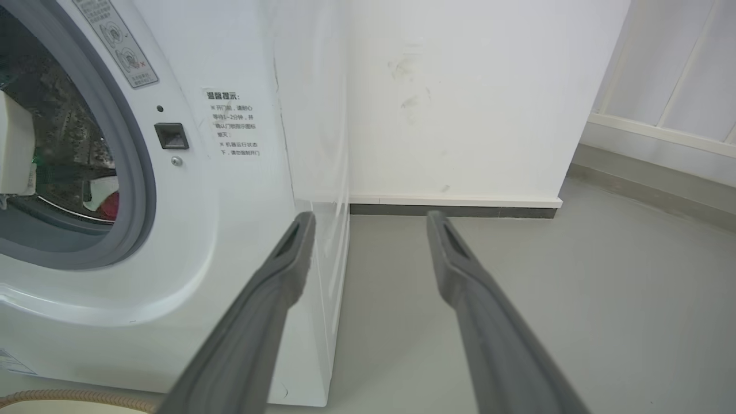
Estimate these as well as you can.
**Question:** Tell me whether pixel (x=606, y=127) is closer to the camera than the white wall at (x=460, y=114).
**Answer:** No

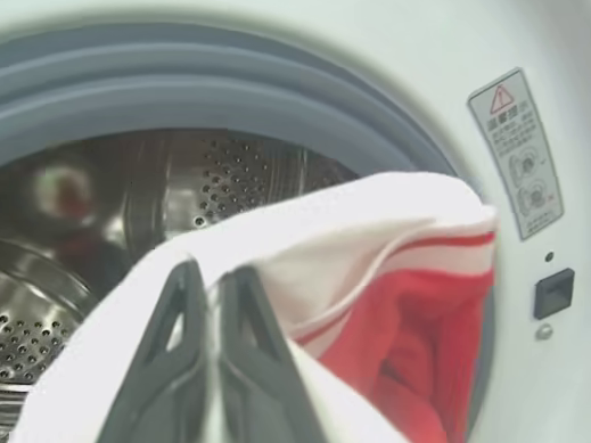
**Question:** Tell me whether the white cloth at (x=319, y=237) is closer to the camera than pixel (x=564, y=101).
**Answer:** Yes

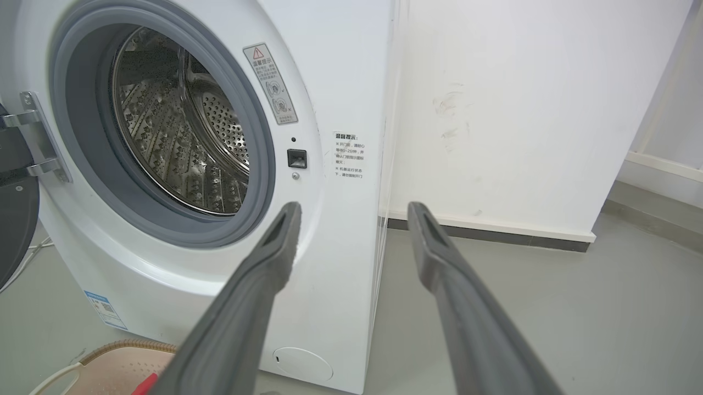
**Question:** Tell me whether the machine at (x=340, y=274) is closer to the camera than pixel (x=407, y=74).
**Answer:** Yes

